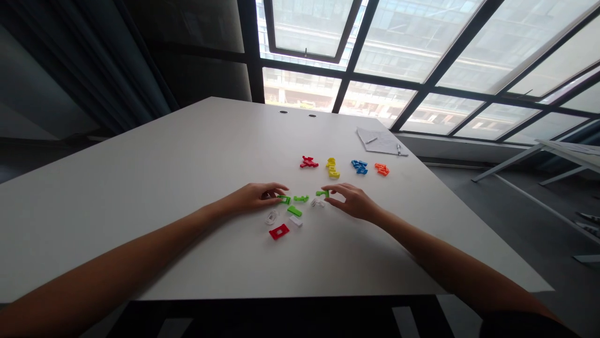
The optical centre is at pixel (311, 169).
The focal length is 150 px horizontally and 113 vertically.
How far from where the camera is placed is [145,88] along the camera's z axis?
126.0 cm

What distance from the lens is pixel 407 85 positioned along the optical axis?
57.05 inches

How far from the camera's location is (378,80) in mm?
1381

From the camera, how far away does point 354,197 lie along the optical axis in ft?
1.080

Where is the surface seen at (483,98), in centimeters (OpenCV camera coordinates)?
(187.2, -102.2, 159.2)

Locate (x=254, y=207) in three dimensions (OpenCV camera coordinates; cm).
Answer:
(-12.8, 11.6, 32.8)

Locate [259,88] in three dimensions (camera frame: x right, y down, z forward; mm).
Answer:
(-520, -1051, 1449)

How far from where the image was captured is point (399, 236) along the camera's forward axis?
0.307 meters

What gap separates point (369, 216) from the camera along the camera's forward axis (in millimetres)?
315

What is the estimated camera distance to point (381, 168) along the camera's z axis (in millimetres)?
578

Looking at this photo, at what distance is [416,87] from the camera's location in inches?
57.99

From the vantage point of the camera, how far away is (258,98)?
60.24 inches

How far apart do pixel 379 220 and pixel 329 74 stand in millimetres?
1587
